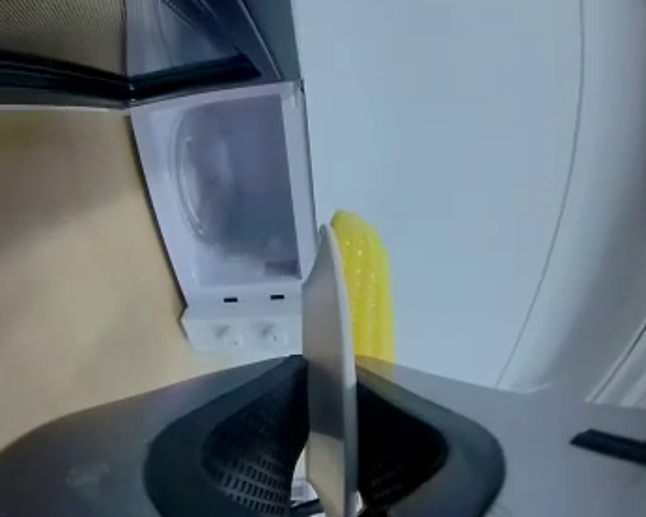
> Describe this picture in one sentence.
A gripper holds a thin, pale, flat item beside a yellow corn-shaped object, with an open white microwave behind them.
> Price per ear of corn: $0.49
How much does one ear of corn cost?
One ear of corn costs $0.49.
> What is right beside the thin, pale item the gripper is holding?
A yellow toy that looks like an ear of corn is right next to it.
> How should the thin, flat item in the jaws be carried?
Grip it firmly and keep it steady.
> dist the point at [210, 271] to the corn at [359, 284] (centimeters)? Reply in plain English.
Around 35.3 cm.
